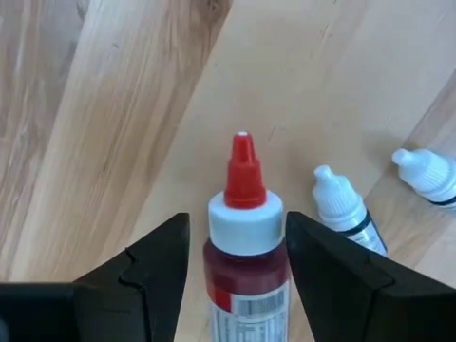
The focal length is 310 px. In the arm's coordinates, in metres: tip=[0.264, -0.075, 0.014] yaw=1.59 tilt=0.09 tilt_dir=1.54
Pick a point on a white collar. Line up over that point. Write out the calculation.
White collar: at (246, 226)
Where the gripper would land: (240, 227)
Gap right in the picture ≈ 0.001 m
Gap up in the picture ≈ 0.005 m
Picture right, in the arm's axes = (cos(yaw), sin(yaw)) = (cos(1.59), sin(1.59)) = (-0.019, 1.000)
Picture up, in the arm's axes = (-sin(yaw), cos(yaw)) = (-1.000, -0.019)
Move = gap right × picture right + gap up × picture up = 0.001 × (-0.019, 1.000) + 0.005 × (-1.000, -0.019) = (-0.005, 0.001) m
New position = tip + move = (0.264, -0.075) + (-0.005, 0.001) = (0.259, -0.074) m
Length of the move = √((-0.005)² + 0.001²) = 0.005 m
Lined up before the move (within 0.02 m)? 0.005 < 0.02, so yes
